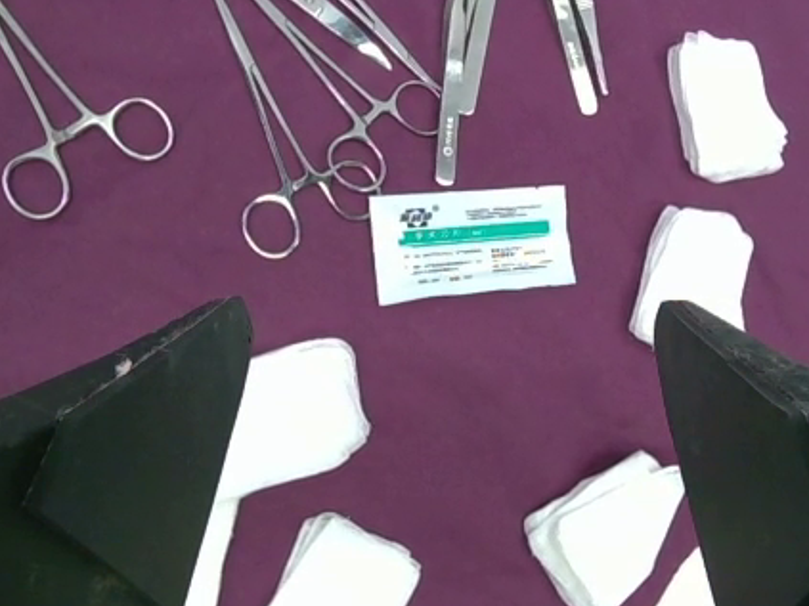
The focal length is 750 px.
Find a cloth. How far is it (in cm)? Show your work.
Pixel: (595, 538)
Edges: (584, 479), (647, 575)
Apparent span = sqrt((647 - 584)^2 + (575 - 479)^2) = 115 px
True span ≈ 5.4 cm
Distance = focal length * true span / apparent span = 750 * 5.4 / 115 = 35.2 cm
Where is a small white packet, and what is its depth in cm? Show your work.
Pixel: (463, 241)
Edges: (373, 251), (567, 232)
Apparent span = sqrt((567 - 373)^2 + (251 - 232)^2) = 195 px
True span ≈ 9.2 cm
Distance = focal length * true span / apparent span = 750 * 9.2 / 195 = 35.4 cm
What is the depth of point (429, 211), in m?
0.343
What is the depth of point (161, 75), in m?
0.322
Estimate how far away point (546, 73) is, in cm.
36.9
